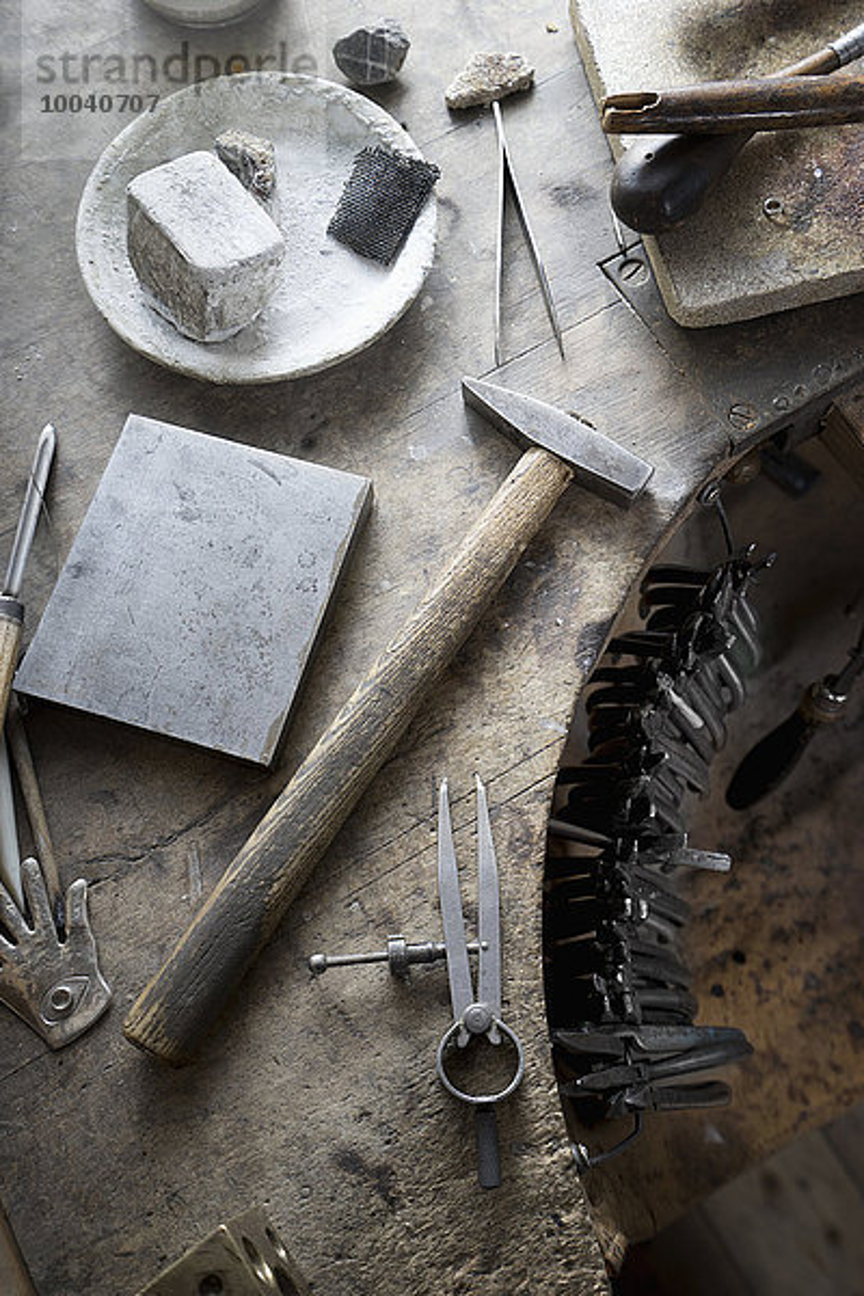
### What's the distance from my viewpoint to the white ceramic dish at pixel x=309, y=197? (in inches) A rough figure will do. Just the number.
31

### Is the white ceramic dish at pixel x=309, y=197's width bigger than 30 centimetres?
no

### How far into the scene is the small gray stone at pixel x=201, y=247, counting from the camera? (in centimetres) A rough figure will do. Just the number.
73

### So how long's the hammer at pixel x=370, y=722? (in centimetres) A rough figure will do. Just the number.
28

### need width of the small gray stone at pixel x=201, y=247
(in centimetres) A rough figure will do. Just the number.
6

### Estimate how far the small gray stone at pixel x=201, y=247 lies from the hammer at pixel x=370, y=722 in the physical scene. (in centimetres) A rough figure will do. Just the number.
19

